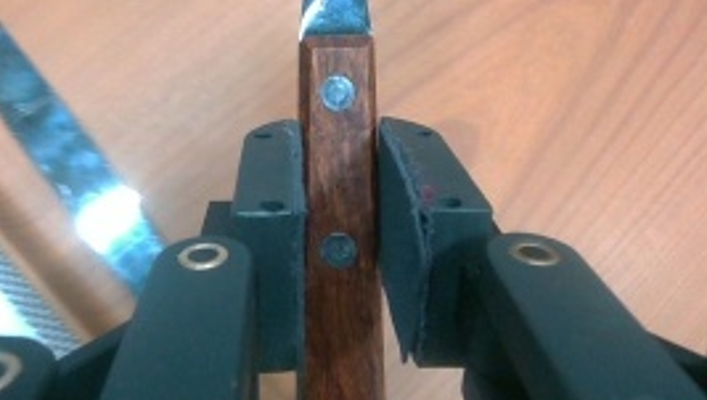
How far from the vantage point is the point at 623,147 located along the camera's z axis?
8.64 inches

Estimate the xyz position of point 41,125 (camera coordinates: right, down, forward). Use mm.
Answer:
(-102, -24, 179)

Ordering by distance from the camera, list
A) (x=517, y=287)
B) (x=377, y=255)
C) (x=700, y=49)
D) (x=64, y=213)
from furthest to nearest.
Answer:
(x=700, y=49), (x=64, y=213), (x=377, y=255), (x=517, y=287)

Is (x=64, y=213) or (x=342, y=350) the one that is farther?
(x=64, y=213)

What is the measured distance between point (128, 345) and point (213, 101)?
14.4cm

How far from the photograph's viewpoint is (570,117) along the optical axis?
0.219 metres

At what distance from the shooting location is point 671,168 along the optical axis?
0.221 meters

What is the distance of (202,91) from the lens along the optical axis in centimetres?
19.4

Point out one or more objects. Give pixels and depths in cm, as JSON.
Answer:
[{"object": "wooden handle", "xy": [337, 287], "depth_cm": 10.2}, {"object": "knife", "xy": [51, 157], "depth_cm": 17.7}]

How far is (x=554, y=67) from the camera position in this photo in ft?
0.735

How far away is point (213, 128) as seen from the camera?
191mm

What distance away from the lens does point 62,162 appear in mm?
177

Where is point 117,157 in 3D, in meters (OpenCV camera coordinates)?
(-0.077, -0.014, 0.181)

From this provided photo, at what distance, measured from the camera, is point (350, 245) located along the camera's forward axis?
0.104 meters

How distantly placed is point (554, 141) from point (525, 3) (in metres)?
0.057

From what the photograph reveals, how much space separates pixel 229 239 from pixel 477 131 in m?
0.146

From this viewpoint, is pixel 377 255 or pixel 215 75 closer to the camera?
pixel 377 255

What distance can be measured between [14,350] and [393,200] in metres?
0.061
